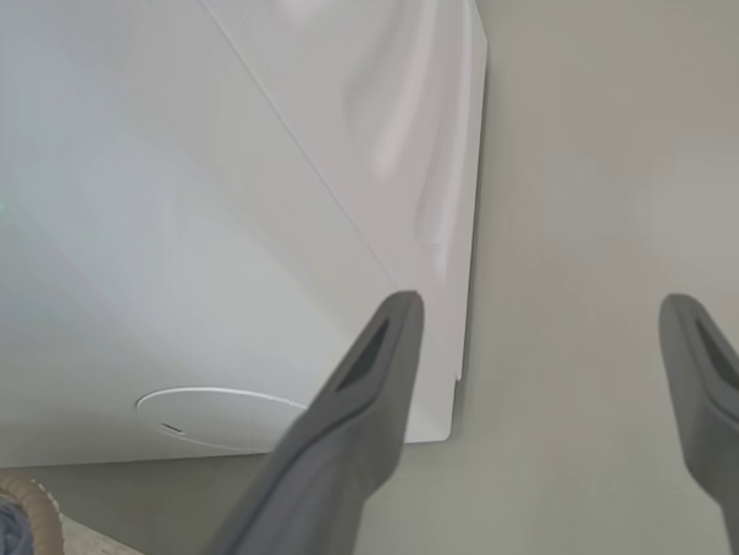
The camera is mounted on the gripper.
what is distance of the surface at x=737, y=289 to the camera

Roughly 15 inches from the viewpoint.

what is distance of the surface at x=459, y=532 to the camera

Roughly 15 inches from the viewpoint.

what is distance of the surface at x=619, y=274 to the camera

Roughly 17 inches from the viewpoint.

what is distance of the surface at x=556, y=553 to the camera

Roughly 14 inches from the viewpoint.

